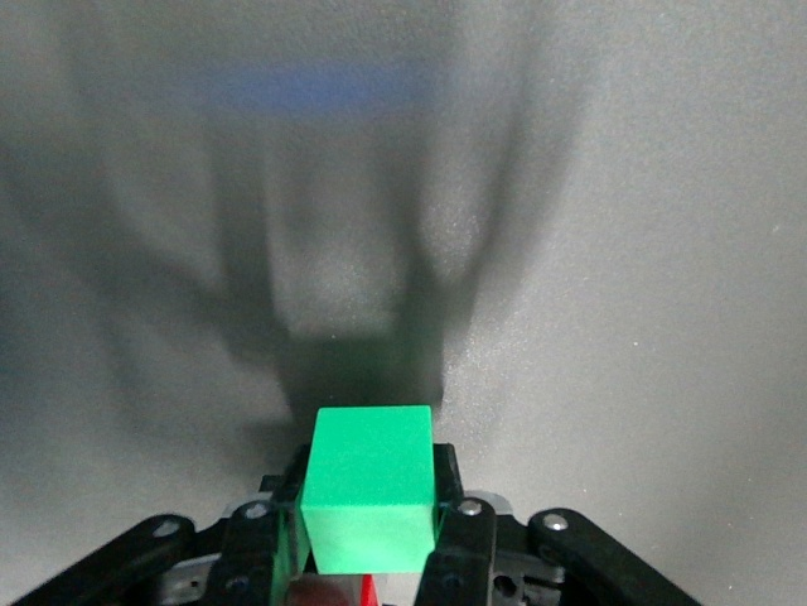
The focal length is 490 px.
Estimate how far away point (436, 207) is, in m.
0.126
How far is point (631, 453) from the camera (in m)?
0.181
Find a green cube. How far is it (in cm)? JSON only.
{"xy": [368, 491], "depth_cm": 12.6}
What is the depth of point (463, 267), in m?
0.136
